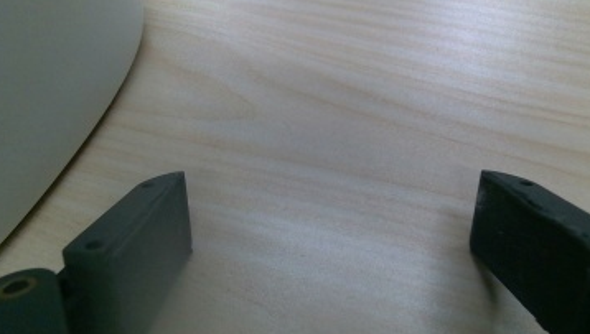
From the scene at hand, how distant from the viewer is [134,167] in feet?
0.405

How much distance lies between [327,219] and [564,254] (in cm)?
6.3

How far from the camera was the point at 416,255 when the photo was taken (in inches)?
4.23

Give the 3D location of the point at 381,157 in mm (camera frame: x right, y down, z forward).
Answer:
(30, -3, 123)

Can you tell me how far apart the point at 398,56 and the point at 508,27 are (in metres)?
0.052

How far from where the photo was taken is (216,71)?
141 mm

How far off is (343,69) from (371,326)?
9.2 cm

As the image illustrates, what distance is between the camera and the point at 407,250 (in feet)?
0.355

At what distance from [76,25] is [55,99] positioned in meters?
0.023

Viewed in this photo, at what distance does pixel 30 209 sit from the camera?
114 mm

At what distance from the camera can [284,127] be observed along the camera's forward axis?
129mm

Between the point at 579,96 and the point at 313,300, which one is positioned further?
the point at 579,96

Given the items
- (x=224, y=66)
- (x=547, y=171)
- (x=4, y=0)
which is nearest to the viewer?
(x=4, y=0)

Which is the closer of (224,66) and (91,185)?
(91,185)

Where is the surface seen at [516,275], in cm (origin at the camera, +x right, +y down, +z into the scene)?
(4.8, 2.4, 7.6)

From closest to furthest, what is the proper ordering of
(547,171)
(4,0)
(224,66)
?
(4,0) → (547,171) → (224,66)

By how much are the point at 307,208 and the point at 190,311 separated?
0.046 meters

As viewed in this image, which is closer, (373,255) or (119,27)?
(373,255)

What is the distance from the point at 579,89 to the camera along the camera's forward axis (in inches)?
5.27

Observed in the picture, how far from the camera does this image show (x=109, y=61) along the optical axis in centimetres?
12.7

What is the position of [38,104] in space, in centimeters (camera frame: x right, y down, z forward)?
(-7.4, -1.8, 10.3)

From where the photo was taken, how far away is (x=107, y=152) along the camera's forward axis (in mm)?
126

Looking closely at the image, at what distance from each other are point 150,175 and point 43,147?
32 mm
